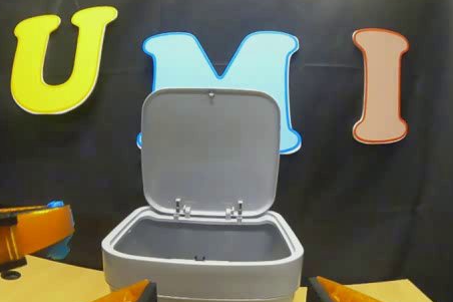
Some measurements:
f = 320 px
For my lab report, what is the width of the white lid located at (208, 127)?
roughly 18.5 cm

